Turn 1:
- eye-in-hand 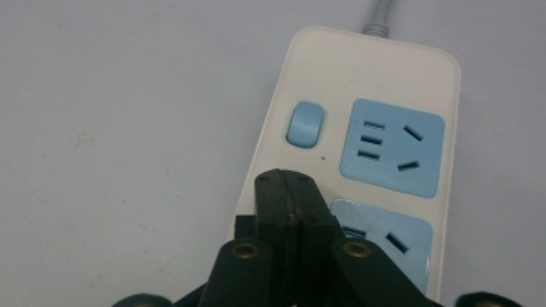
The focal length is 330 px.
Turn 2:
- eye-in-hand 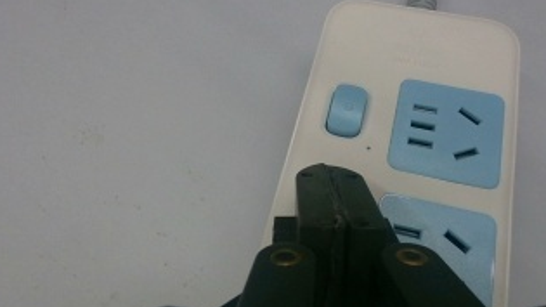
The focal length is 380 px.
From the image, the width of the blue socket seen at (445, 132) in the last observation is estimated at 33 millimetres.
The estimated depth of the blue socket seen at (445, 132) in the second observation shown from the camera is 119 millimetres.
